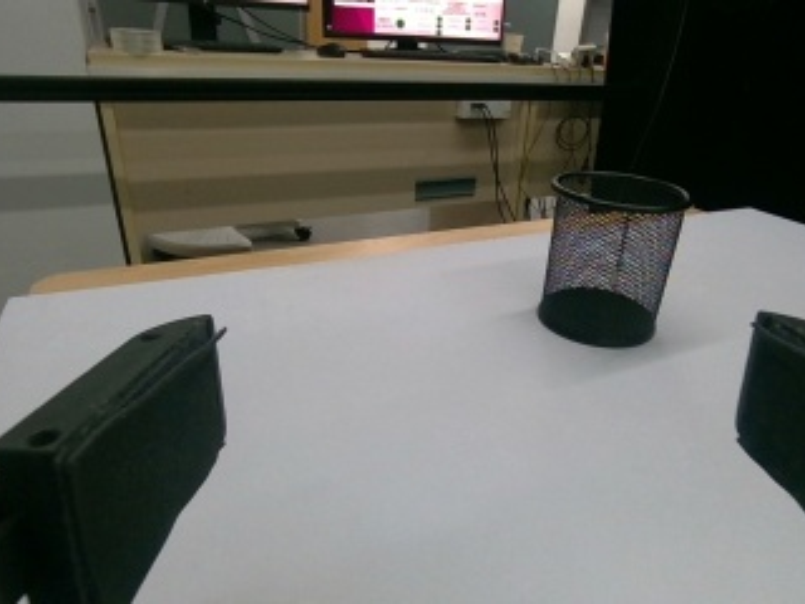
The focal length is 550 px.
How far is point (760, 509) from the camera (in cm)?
23.8
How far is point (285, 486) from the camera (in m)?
0.239
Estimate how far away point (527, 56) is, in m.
1.777
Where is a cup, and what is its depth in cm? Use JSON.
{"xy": [617, 212], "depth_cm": 32.4}
